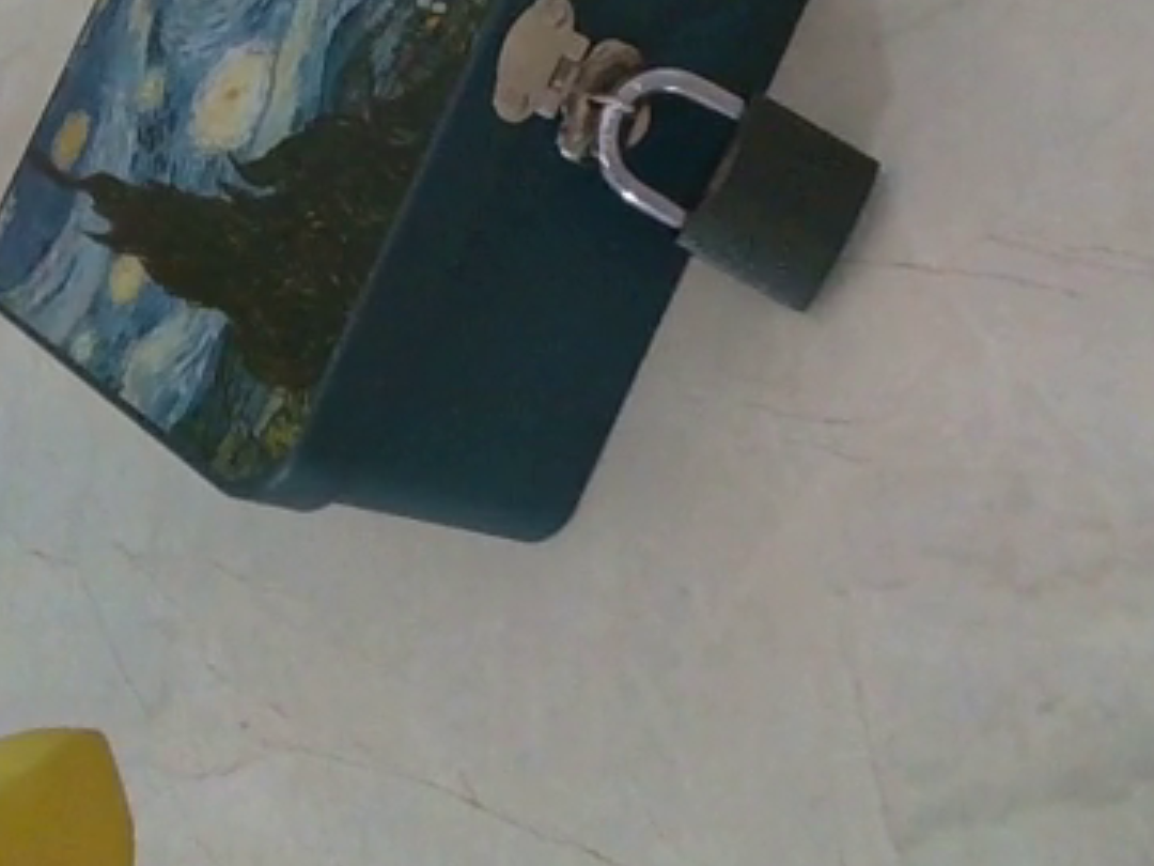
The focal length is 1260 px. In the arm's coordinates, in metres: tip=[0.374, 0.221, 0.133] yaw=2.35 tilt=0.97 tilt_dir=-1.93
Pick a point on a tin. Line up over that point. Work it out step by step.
Tin: at (367, 24)
Going straight down, the gripper lands at: (1126, 801)
Offset right in the picture ≈ -0.092 m
Offset up in the picture ≈ 0.127 m
Picture right, in the arm's axes = (cos(yaw), sin(yaw)) = (cos(2.35), sin(2.35)) = (-0.703, 0.711)
Picture up, in the arm's axes = (-sin(yaw), cos(yaw)) = (-0.711, -0.703)
Move = offset right × picture right + offset up × picture up = -0.092 × (-0.703, 0.711) + 0.127 × (-0.711, -0.703) = (-0.026, -0.155) m
New position = tip + move = (0.374, 0.221) + (-0.026, -0.155) = (0.348, 0.066) m
Distance to move = √((-0.026)² + (-0.155)²) = 0.157 m
Lined up to begin with (within 0.02 m)? 0.157 ≥ 0.02, so no
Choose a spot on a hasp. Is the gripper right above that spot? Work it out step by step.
Hasp: at (543, 72)
Going straight down, the gripper lands at: (1126, 801)
Offset right in the picture ≈ -0.064 m
Offset up in the picture ≈ 0.115 m
Picture right, in the arm's axes = (cos(yaw), sin(yaw)) = (cos(2.35), sin(2.35)) = (-0.703, 0.711)
Picture up, in the arm's axes = (-sin(yaw), cos(yaw)) = (-0.711, -0.703)
Move = offset right × picture right + offset up × picture up = -0.064 × (-0.703, 0.711) + 0.115 × (-0.711, -0.703) = (-0.037, -0.126) m
New position = tip + move = (0.374, 0.221) + (-0.037, -0.126) = (0.337, 0.095) m
Distance to move = √((-0.037)² + (-0.126)²) = 0.131 m
Lined up (within 0.02 m)? 0.131 ≥ 0.02, so no
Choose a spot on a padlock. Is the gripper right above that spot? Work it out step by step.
Padlock: at (780, 210)
Going straight down, the gripper lands at: (1126, 801)
Offset right in the picture ≈ -0.041 m
Offset up in the picture ≈ 0.099 m
Picture right, in the arm's axes = (cos(yaw), sin(yaw)) = (cos(2.35), sin(2.35)) = (-0.703, 0.711)
Picture up, in the arm's axes = (-sin(yaw), cos(yaw)) = (-0.711, -0.703)
Move = offset right × picture right + offset up × picture up = -0.041 × (-0.703, 0.711) + 0.099 × (-0.711, -0.703) = (-0.042, -0.099) m
New position = tip + move = (0.374, 0.221) + (-0.042, -0.099) = (0.332, 0.122) m
Distance to move = √((-0.042)² + (-0.099)²) = 0.108 m
Lined up (within 0.02 m)? 0.108 ≥ 0.02, so no
